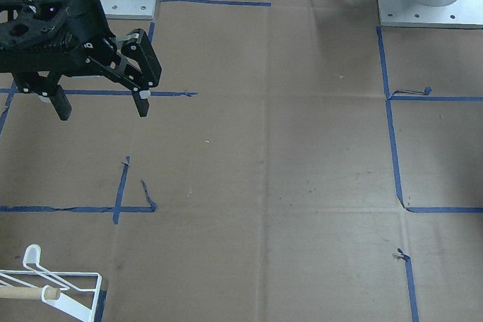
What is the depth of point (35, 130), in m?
0.907
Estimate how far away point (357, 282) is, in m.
0.800
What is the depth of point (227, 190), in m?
0.870
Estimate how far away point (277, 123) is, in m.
0.943
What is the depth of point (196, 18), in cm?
105.8
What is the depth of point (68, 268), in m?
0.787
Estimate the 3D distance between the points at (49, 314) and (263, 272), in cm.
33.0
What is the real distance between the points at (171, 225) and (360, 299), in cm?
33.6
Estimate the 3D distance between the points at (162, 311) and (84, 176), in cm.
28.2
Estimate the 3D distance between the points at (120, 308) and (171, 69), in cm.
46.2
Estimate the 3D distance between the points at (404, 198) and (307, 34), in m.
0.410
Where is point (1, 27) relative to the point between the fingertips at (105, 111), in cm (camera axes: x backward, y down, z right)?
17.0, -6.2, -1.8
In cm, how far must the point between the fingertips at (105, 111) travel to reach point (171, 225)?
31.0
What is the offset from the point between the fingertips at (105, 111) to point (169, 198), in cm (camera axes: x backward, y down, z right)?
-27.8, 13.8, 0.0
